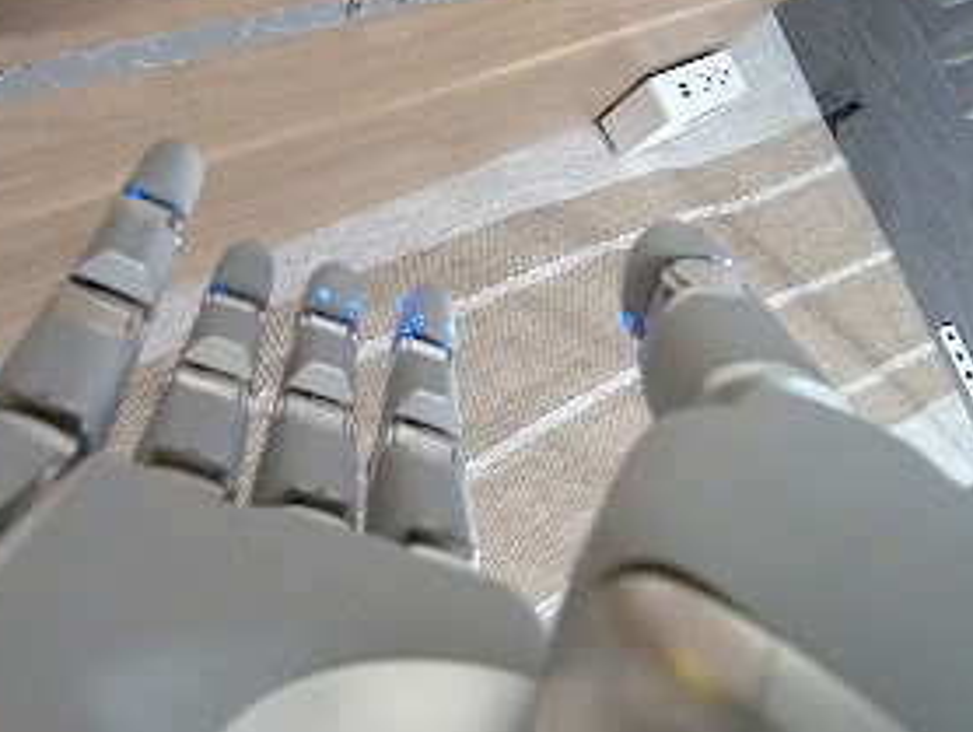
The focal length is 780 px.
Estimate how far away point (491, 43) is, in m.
0.45
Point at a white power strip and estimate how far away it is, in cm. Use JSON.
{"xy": [663, 106], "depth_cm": 74.9}
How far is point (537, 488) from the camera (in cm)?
61.8
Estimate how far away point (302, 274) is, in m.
0.59
